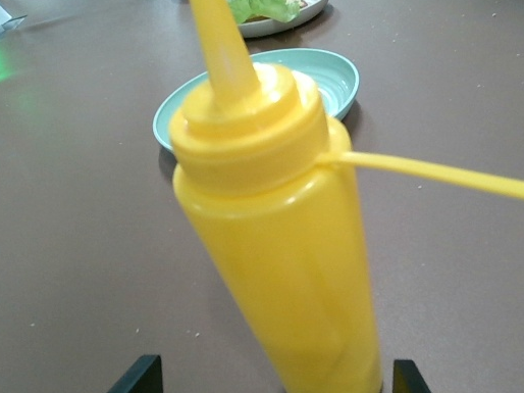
Does the straight-line distance between the gripper's fingertips and the yellow squeeze bottle exceed 0.05 meters? Return a boolean.
=> True
hey, quick one: if someone slid the mint-green plate near (335, 74) over to the yellow squeeze bottle, would it be getting closer to the camera or farther from it?
=> Closer.
In terms of horizontal position, does the mint-green plate near (335, 74) sit left of the gripper? Return a boolean.
=> False
Starting from the mint-green plate near (335, 74), which way in the image do you go to reach the yellow squeeze bottle: up or down?
=> Down.
